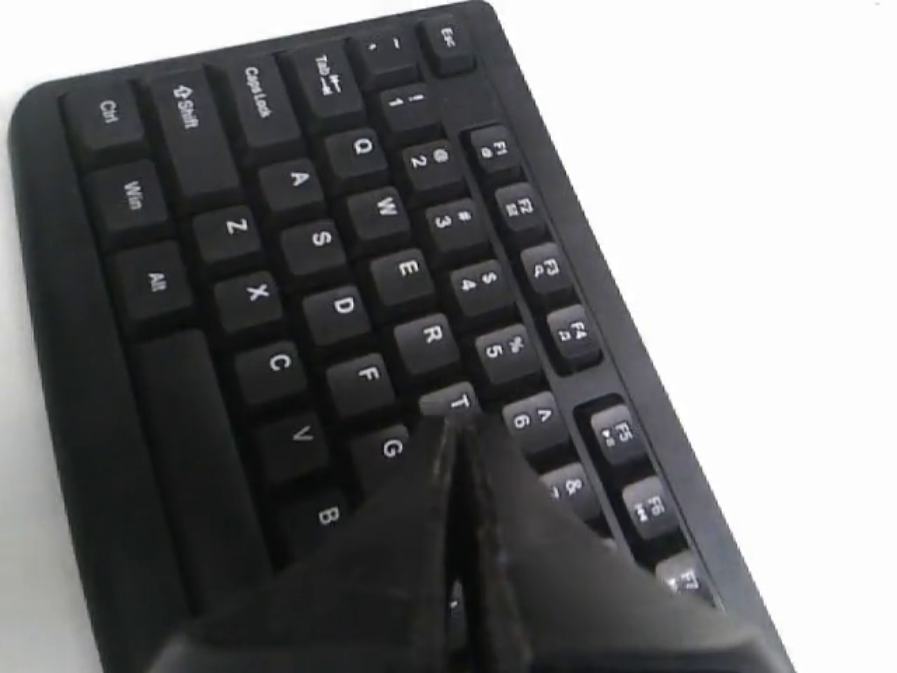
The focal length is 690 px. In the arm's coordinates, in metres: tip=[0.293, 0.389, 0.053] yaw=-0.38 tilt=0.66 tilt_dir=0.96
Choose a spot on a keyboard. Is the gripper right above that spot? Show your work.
Keyboard: pixel (300, 244)
Spot straight below the gripper: (418, 503)
Error right in the picture ≈ -0.031 m
Error up in the picture ≈ 0.062 m
Picture right, in the arm's axes = (cos(yaw), sin(yaw)) = (cos(-0.38), sin(-0.38)) = (0.929, -0.371)
Picture up, in the arm's axes = (-sin(yaw), cos(yaw)) = (0.371, 0.929)
Move = error right × picture right + error up × picture up = -0.031 × (0.929, -0.371) + 0.062 × (0.371, 0.929) = (-0.006, 0.069) m
Target = tip + move = (0.293, 0.389) + (-0.006, 0.069) = (0.287, 0.458) m
Distance to move = √((-0.006)² + 0.069²) = 0.069 m
Lined up (within 0.02 m)? 0.069 ≥ 0.02, so no
